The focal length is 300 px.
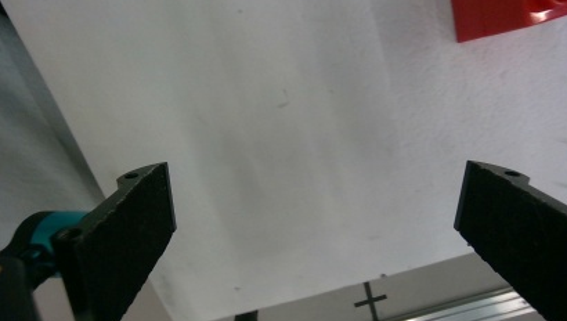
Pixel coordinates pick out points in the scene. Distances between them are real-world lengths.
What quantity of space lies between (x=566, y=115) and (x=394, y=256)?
0.341 ft

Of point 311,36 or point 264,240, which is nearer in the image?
point 311,36

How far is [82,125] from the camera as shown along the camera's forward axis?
135 millimetres

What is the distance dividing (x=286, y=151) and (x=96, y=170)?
0.296ft

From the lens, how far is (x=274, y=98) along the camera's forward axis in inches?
5.30

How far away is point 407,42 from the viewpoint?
0.428ft

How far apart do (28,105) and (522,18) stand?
0.816ft

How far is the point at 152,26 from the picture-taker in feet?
0.412

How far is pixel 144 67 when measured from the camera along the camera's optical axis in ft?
0.425

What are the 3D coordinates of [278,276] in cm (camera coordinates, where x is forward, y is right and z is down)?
(15.7, -0.2, 6.0)

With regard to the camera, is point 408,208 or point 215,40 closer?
point 215,40

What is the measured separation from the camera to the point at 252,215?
0.148 meters

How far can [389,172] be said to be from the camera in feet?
0.475

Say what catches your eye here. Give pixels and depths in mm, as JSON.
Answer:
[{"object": "red brick", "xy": [510, 13], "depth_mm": 111}]

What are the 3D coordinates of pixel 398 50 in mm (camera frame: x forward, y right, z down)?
(131, 51, -48)

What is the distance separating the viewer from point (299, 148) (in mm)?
141

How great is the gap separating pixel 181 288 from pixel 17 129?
13.9 cm
